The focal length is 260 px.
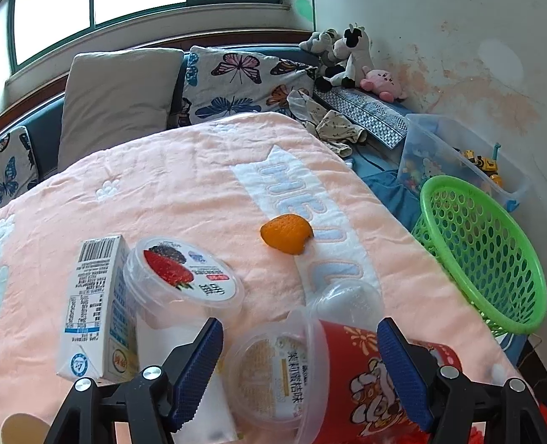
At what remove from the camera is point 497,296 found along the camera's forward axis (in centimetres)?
31.4

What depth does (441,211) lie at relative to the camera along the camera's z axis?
0.37m

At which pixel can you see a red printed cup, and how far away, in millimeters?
[357, 384], 95 millimeters

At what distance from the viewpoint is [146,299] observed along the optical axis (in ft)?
0.43

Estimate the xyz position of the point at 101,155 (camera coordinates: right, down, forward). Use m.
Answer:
(-0.304, -0.126, 0.374)

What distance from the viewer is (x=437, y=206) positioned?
1.182ft

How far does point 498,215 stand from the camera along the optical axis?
1.059 ft

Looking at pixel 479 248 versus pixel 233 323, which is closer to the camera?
pixel 233 323

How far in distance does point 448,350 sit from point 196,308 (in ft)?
0.54

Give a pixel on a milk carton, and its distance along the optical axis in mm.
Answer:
[96, 309], 126 mm

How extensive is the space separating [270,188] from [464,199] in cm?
32.4

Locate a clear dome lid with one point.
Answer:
[344, 300]

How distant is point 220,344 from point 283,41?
5.275ft

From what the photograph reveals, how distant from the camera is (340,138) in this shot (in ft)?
3.18

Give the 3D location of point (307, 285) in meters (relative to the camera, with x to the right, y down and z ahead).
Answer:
(0.030, 0.054, 0.218)

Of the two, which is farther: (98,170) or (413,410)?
(98,170)

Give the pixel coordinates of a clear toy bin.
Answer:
(466, 158)

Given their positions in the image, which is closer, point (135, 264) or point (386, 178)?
point (135, 264)

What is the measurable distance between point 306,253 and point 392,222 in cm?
11.2

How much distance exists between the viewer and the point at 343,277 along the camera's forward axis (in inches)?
8.85

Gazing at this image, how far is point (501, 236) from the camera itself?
0.32 meters

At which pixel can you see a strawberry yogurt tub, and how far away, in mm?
(181, 279), 152 mm

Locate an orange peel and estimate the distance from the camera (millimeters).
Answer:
(286, 233), 228 millimeters
